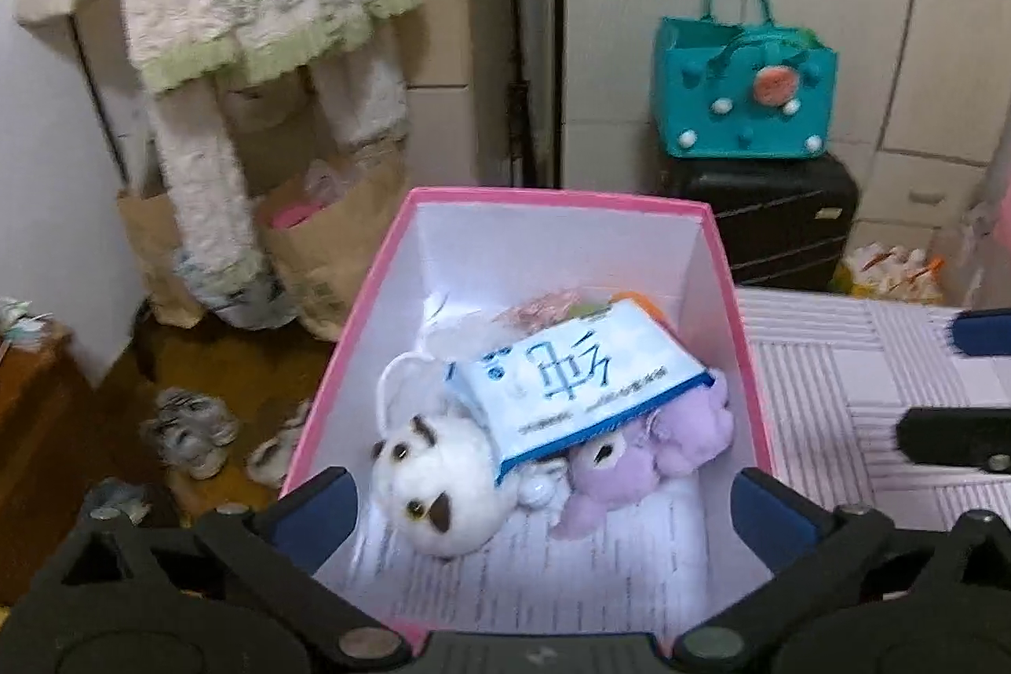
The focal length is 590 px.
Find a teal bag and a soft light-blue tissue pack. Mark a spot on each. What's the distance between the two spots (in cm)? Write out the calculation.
Teal bag: at (734, 90), depth ≈ 83.5 cm
Soft light-blue tissue pack: at (572, 381), depth ≈ 30.4 cm
Offset across the image ≈ 50.6 cm
Depth offset = 83.5 - 30.4 = 53.1 cm
Total distance = sqrt(offset across the image^2 + depth offset^2) = sqrt(50.6^2 + 53.1^2) = 73.3 cm
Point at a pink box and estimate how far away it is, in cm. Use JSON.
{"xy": [664, 565], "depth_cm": 30.9}
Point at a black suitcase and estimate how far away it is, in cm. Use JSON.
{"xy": [782, 214], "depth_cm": 93.2}
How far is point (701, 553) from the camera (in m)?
0.31
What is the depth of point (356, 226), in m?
1.01
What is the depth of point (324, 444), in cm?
25.9
